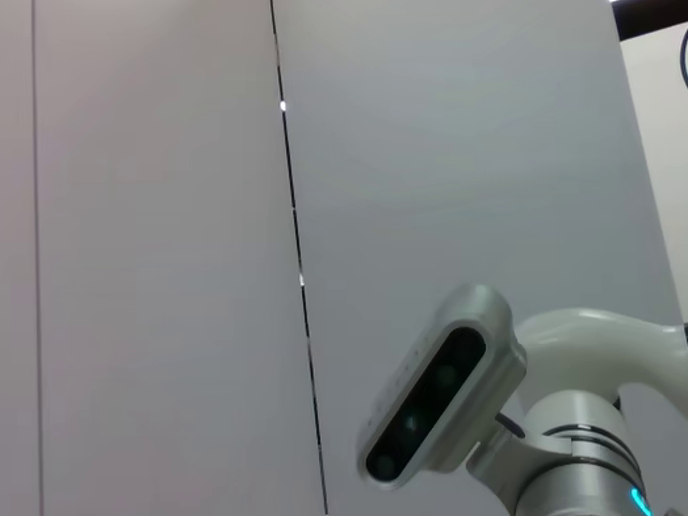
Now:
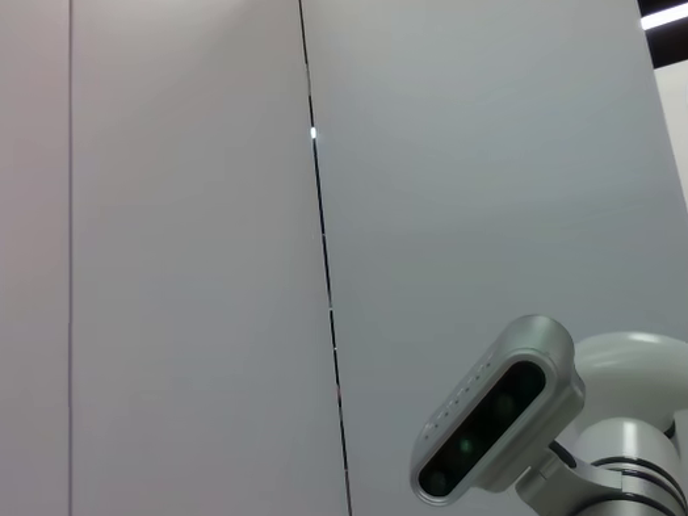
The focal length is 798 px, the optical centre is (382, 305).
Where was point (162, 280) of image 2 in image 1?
[129, 256]
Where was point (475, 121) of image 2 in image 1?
[444, 94]
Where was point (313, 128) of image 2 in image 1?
[282, 101]
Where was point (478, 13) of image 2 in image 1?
out of view
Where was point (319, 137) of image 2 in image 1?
[289, 109]
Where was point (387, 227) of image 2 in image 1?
[357, 201]
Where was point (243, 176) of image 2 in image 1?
[211, 150]
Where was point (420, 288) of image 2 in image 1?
[390, 262]
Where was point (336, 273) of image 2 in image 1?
[307, 247]
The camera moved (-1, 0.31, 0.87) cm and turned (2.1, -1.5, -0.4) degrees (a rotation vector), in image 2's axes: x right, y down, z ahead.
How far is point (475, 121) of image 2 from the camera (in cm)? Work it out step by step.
In image 1: (444, 94)
Lens distortion: small
With the camera's turn undone = (444, 94) rotated by (-2.1, 1.5, 0.4) degrees = (466, 125)
Shift in x = 466 - 475 = -9 px, too small to triangulate
Estimated depth ≈ 92.8 cm
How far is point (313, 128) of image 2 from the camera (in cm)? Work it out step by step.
In image 1: (282, 101)
Lens distortion: small
With the camera's turn undone = (282, 101) rotated by (-2.1, 1.5, 0.4) degrees = (305, 132)
Shift in x = 305 - 313 = -8 px, too small to triangulate
Estimated depth ≈ 101.3 cm
